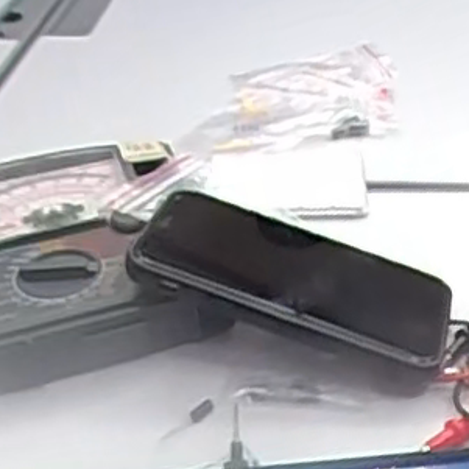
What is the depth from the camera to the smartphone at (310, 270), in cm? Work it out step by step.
Opposite edges: (146, 224), (448, 332)
Actual size across the view: about 15.8 cm
Apparent size = sqrt((448 - 146)^2 + (332 - 224)^2) = 321 px
Focal length: about 900 px
Distance from the camera = focal length * actual size / apparent size = 900 * 15.8 / 321 = 44.3 cm
